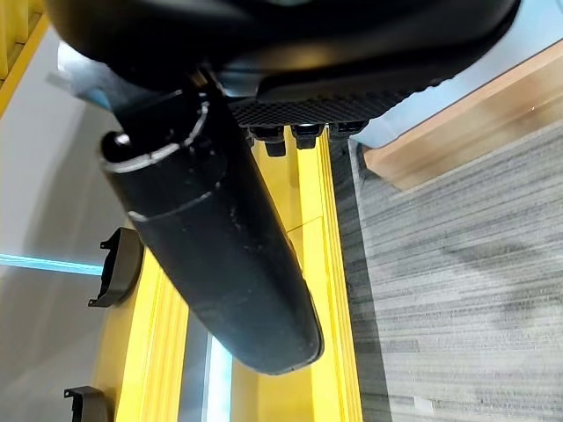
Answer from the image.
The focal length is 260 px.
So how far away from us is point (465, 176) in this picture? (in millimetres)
678 mm
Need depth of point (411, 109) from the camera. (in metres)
0.524 m
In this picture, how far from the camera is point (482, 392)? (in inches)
21.4 in
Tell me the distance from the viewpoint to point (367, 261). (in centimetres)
83.2 cm
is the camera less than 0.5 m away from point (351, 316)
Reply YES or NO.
NO
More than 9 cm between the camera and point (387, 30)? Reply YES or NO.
NO
